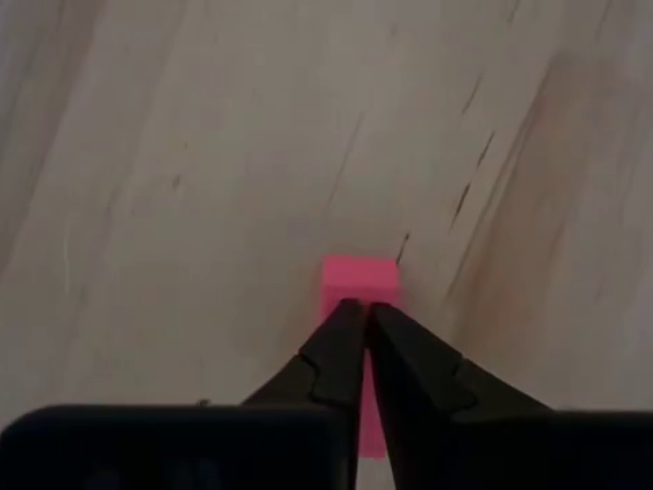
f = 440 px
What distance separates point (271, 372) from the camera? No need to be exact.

~4 in.

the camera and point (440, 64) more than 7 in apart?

No.

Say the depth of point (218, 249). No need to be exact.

~4 in.

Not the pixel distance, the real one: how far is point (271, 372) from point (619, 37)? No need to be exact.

~4 in.

